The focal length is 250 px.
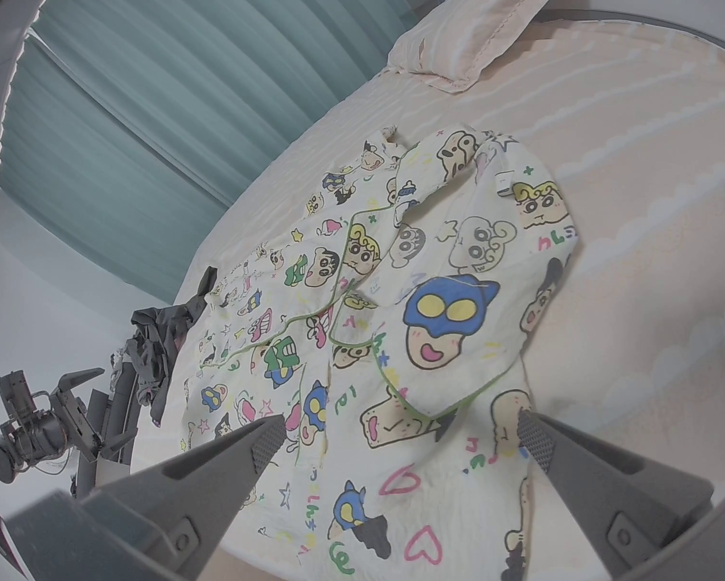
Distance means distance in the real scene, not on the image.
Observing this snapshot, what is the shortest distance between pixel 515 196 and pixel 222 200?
1.948 m

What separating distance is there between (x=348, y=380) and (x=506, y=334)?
0.099m

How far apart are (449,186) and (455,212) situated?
0.034m

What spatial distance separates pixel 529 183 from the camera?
14.0 centimetres

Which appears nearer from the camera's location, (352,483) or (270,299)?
(352,483)

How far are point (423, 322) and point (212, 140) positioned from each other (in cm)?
184.2

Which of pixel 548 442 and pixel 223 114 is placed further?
pixel 223 114

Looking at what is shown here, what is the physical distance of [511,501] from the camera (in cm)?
8.1

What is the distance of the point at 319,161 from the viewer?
0.560m

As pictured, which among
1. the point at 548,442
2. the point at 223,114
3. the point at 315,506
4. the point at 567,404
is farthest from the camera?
the point at 223,114

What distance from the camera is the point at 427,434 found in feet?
0.364

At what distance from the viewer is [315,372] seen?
0.210 metres

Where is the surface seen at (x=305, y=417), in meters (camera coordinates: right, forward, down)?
(-0.050, 0.193, 0.105)

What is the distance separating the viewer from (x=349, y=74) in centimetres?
114.2

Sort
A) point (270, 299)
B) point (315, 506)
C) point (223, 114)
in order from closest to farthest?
1. point (315, 506)
2. point (270, 299)
3. point (223, 114)

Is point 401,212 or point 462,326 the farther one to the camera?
point 401,212

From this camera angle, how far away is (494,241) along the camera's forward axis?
141 millimetres

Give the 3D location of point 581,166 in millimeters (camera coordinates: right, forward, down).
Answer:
(168, 136, -100)

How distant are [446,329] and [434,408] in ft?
0.137

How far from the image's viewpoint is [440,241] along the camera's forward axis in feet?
0.606

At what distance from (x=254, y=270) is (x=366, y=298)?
0.302 metres

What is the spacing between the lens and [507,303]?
10.3cm

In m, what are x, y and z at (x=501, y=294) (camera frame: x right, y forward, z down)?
(0.064, 0.103, 0.002)
